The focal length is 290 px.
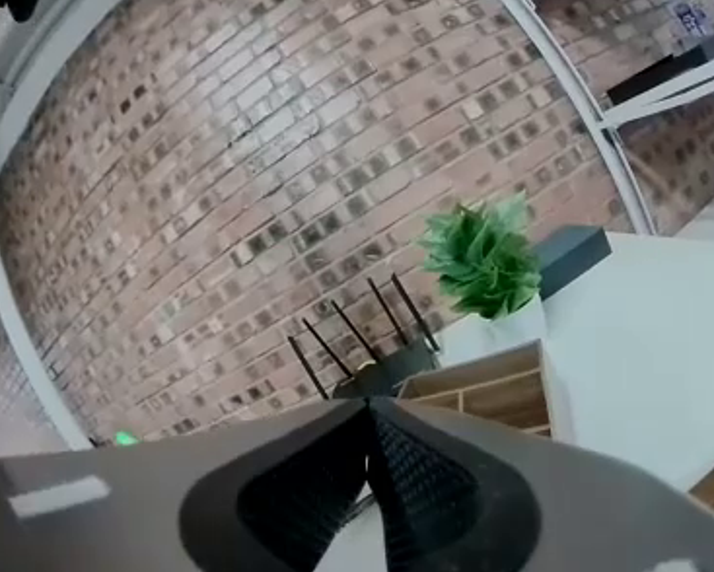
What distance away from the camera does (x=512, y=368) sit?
0.31 meters

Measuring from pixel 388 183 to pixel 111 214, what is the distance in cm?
90.8

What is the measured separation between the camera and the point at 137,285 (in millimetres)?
852

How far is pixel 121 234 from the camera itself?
0.82m

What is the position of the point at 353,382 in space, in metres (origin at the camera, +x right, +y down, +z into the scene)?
(-0.010, 0.225, 0.678)

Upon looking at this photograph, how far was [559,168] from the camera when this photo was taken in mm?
622

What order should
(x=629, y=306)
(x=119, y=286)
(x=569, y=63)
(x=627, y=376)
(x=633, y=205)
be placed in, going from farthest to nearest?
(x=119, y=286) > (x=633, y=205) > (x=569, y=63) > (x=629, y=306) > (x=627, y=376)

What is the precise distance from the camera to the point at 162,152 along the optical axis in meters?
0.74

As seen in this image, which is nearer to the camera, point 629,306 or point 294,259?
point 629,306

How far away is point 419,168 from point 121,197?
0.93m

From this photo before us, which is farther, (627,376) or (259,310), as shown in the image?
(259,310)

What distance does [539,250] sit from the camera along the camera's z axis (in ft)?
2.01

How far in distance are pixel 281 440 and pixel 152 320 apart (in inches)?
40.63

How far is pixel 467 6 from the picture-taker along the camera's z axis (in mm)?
551

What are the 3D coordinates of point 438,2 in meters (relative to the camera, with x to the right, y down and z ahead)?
(0.210, -0.748, 0.560)

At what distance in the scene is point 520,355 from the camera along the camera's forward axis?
30.6cm

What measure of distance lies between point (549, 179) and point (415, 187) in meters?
0.35

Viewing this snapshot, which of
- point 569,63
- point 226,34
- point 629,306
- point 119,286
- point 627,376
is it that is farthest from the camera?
point 119,286

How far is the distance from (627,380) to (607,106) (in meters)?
0.70

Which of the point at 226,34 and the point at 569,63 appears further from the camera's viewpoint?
the point at 226,34

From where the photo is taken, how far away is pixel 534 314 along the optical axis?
422 millimetres

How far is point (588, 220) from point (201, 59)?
1.19 metres

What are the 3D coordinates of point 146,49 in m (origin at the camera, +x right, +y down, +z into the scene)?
(-0.707, -0.749, 0.673)
